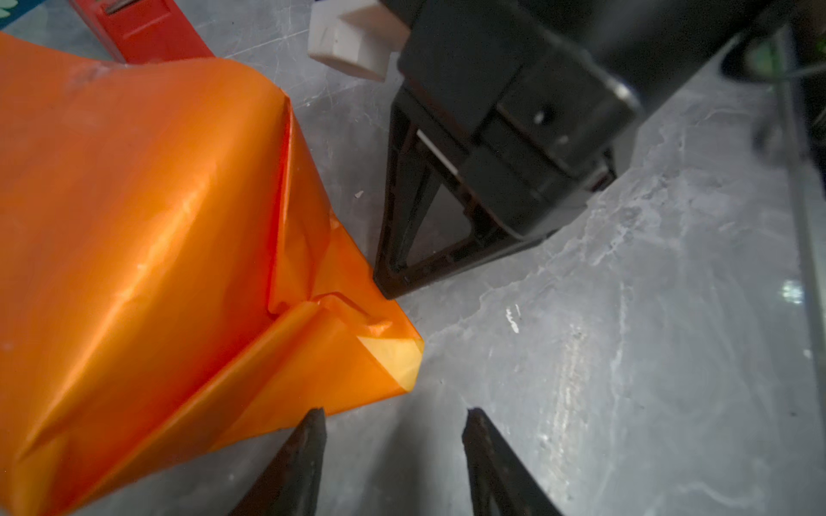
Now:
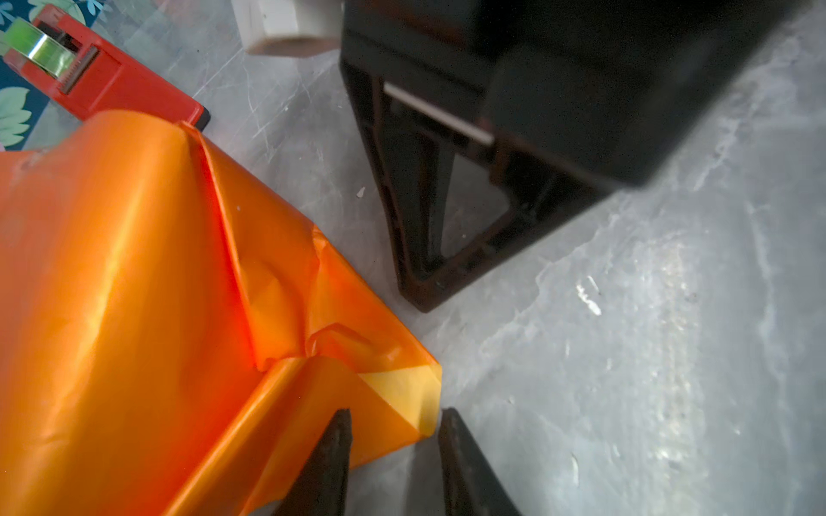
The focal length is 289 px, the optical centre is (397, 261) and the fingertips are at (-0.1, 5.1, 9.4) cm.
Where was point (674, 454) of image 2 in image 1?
[544, 437]
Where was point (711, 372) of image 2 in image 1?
[578, 386]
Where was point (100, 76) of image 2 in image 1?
[147, 13]
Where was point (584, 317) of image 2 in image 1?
[506, 332]
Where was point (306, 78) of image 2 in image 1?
[332, 87]
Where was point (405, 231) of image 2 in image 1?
[394, 232]
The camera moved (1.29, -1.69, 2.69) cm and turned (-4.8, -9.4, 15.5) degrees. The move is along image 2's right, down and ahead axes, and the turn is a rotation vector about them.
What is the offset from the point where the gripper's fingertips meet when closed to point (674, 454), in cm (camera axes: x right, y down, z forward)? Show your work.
Match in image 1: (544, 437)
Lens distortion: small
Corrected for the turn = (544, 437) rotated by (4.8, 9.4, -15.5) degrees = (645, 369)
Shift in y = 369 - 454 = -85 px
Pixels from centre = 369 - 261 = 108 px
Depth = (focal length · move down - pixels from centre · move ahead) / shift = (289 · (-1.69) - 108 · 2.69) / (-85) = (-488.41 - 290.52) / (-85) = -778.93 / (-85) = 9.2 cm
Right of the camera ≈ 8.9 cm
Down from the camera ≈ 5.7 cm
From the fingertips = (right, down, depth) - fingertips = (8.9, 5.7, 9.2) - (-0.1, 5.1, 9.4) = (9.0, 0.6, -0.2) cm
Would the fingertips close on that exact spot? no
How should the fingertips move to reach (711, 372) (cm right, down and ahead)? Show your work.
Match in image 1: (578, 386)
Lens distortion: small
Corrected for the turn = (578, 386) rotated by (4.8, 9.4, -15.5) degrees = (674, 309)
Shift in y = 309 - 372 = -63 px
Pixels from centre = 309 - 261 = 48 px
Depth = (focal length · move down - pixels from centre · move ahead) / shift = (289 · (-1.69) - 48 · 2.69) / (-63) = (-488.41 - 129.12) / (-63) = -617.53 / (-63) = 9.8 cm
Right of the camera ≈ 10.8 cm
Down from the camera ≈ 3.5 cm
From the fingertips = (right, down, depth) - fingertips = (10.8, 3.5, 9.8) - (-0.1, 5.1, 9.4) = (10.9, -1.6, 0.4) cm
Would the fingertips close on that exact spot? no
